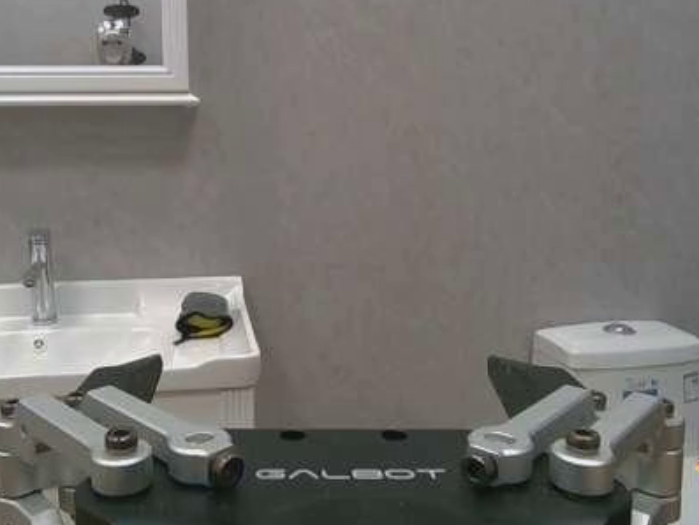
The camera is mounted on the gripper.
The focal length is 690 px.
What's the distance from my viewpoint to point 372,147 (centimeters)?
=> Seen from the camera, point 372,147 lies at a depth of 148.4 cm.
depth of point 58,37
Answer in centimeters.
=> From the lens, point 58,37 is about 122.9 cm away.
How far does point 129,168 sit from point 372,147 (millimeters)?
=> A string stretched from point 372,147 to point 129,168 would measure 518 mm.
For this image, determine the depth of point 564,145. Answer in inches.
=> From the viewpoint of this photo, point 564,145 is 61.9 in away.
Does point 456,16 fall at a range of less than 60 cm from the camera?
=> No.
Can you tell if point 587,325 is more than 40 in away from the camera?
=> Yes.
